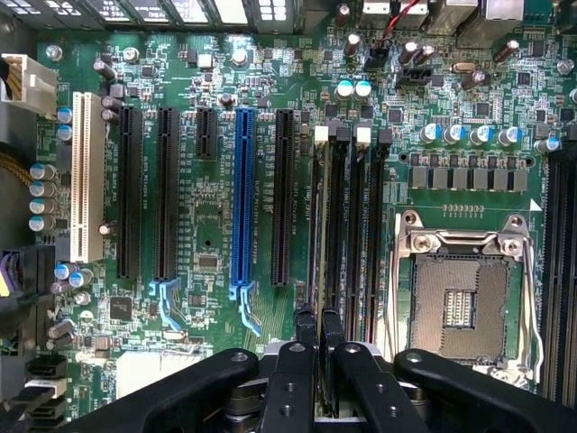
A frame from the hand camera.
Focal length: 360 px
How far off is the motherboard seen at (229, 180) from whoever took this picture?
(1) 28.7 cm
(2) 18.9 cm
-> (2)
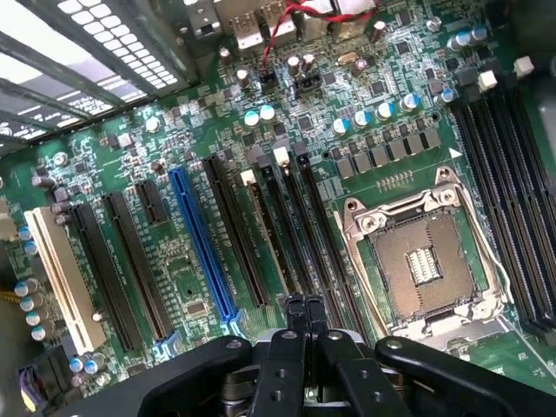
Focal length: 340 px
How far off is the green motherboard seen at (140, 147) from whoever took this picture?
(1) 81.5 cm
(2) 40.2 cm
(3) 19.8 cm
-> (3)
